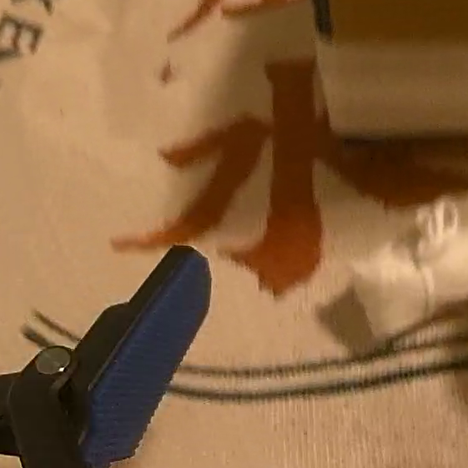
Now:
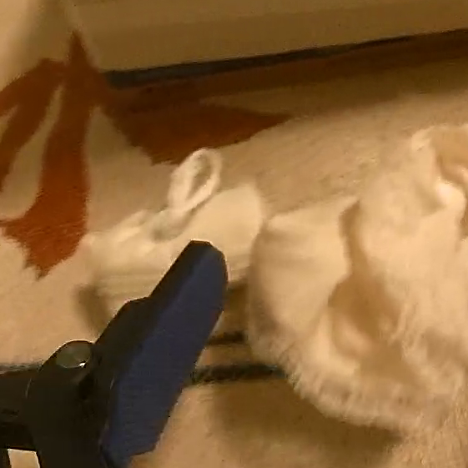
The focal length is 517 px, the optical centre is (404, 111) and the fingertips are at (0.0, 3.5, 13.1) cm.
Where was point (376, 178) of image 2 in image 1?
out of view
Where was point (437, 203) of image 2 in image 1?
out of view
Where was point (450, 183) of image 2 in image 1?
out of view
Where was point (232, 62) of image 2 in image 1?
[453, 134]
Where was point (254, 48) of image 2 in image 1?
out of view
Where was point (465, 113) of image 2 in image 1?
out of view
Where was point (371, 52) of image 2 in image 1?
out of view
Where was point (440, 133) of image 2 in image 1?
out of view
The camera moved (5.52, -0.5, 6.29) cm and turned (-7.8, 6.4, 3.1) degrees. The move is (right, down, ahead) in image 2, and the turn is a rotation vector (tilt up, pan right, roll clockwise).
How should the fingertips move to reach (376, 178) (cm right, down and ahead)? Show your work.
In image 1: out of view, so can't triangulate
Depth ≈ 11.9 cm
Right of the camera = (x - centre x) * depth / focal length = (376 - 404) * 11.9 / 517 = -0.6 cm
Down from the camera = (y - centre y) * depth / focal length = (178 - 111) * 11.9 / 517 = 1.5 cm
Offset = (right, down, depth) - fingertips = (-0.6, 1.5, 11.9) - (0.0, 3.5, 13.1) = (-0.6, -2.0, -1.2) cm
Between the fingers? no
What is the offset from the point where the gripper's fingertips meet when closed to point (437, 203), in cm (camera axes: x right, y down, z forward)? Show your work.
In image 1: out of view, so can't triangulate
Depth ≈ 12.1 cm
Right of the camera = (x - centre x) * depth / focal length = (437 - 404) * 12.1 / 517 = 0.8 cm
Down from the camera = (y - centre y) * depth / focal length = (203 - 111) * 12.1 / 517 = 2.2 cm
Offset = (right, down, depth) - fingertips = (0.8, 2.2, 12.1) - (0.0, 3.5, 13.1) = (0.8, -1.3, -1.0) cm
Between the fingers? maybe
